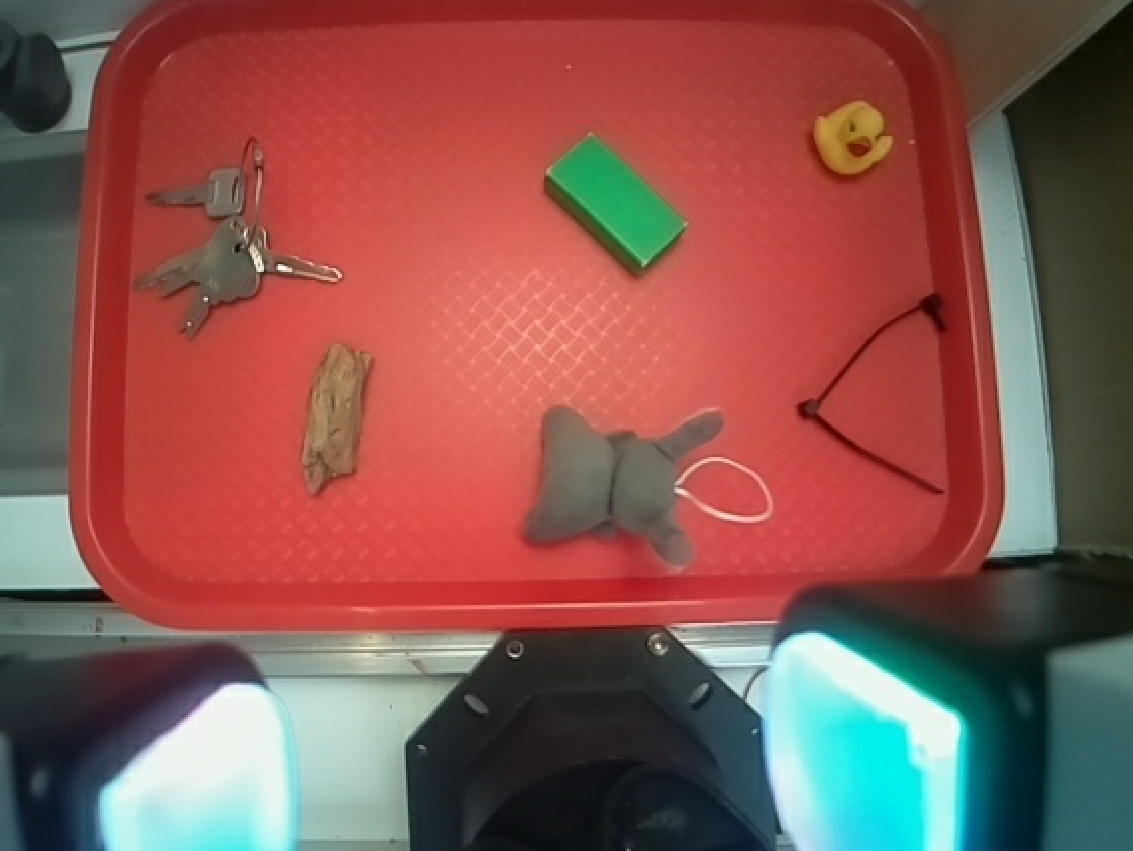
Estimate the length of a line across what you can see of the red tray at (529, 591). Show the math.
Actual span ~ 42.0 cm
Edges: (79, 305), (985, 288)
Span in the image = sqrt((985 - 79)**2 + (305 - 288)**2) = 906 px
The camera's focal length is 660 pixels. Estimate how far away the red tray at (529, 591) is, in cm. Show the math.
Distance from the camera = focal length * actual span / span in the image = 660 * 42.0 / 906 = 30.6 cm
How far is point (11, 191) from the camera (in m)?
0.31
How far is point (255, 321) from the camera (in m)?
0.30
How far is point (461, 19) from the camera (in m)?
0.31
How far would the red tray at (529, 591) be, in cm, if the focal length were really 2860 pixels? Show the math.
Distance from the camera = focal length * actual span / span in the image = 2860 * 42.0 / 906 = 132.6 cm
